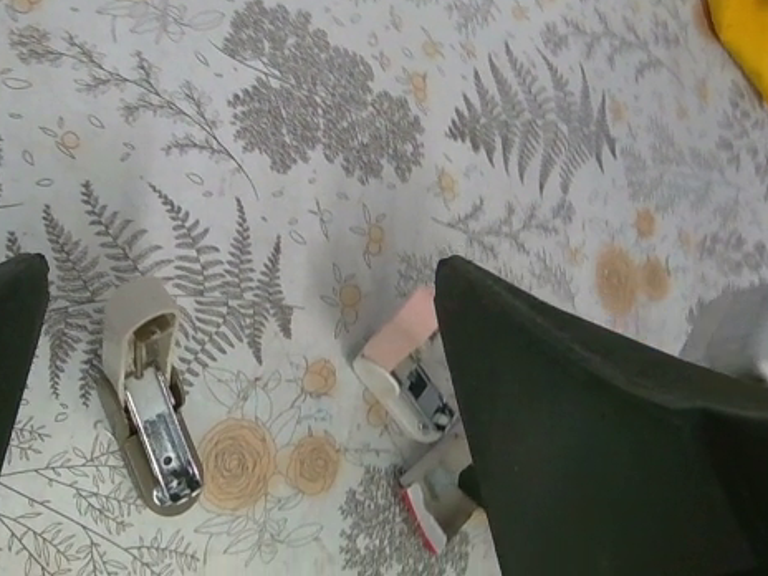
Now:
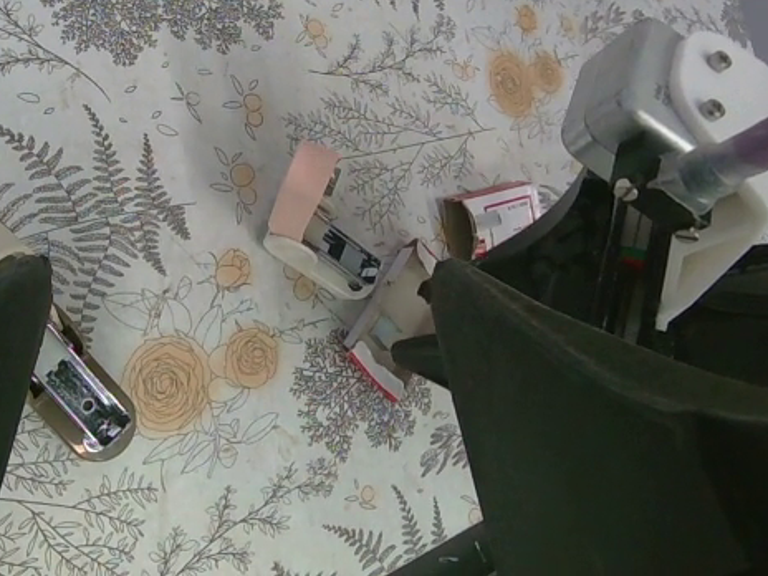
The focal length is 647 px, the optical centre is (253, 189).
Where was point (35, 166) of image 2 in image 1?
[183, 237]
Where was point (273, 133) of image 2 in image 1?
[387, 265]
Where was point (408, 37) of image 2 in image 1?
[527, 211]
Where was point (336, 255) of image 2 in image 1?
[415, 394]
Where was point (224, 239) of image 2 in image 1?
[319, 348]
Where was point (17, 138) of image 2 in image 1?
[176, 209]
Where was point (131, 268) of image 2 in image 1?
[234, 350]
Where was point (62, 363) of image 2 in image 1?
[158, 415]
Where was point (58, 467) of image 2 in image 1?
[124, 508]
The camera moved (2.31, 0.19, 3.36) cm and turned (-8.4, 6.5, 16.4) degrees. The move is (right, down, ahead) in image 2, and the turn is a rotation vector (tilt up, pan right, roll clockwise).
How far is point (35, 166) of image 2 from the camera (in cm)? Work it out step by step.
Same point in image 1: (183, 237)
Lens distortion: small
Without the rotation = (183, 237) rotated by (8.4, -6.5, -16.4) degrees = (112, 172)
Parallax in x = 112 - 35 = 77 px
Pixels from centre = 112 - 253 = -141 px
Depth = (focal length · move right - pixels from centre · move ahead) / parallax = (647 · 2.31 - (-141) · 3.36) / 77 = (1494.57 - (-473.76)) / 77 = 1968.33 / 77 = 25.6 cm
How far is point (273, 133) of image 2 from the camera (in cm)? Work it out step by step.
Same point in image 1: (387, 265)
Lens distortion: small
Without the rotation = (387, 265) rotated by (8.4, -6.5, -16.4) degrees = (315, 141)
Parallax in x = 315 - 273 = 42 px
Pixels from centre = 315 - 253 = 62 px
Depth = (focal length · move right - pixels from centre · move ahead) / parallax = (647 · 2.31 - 62 · 3.36) / 42 = (1494.57 - 208.32) / 42 = 1286.25 / 42 = 30.6 cm
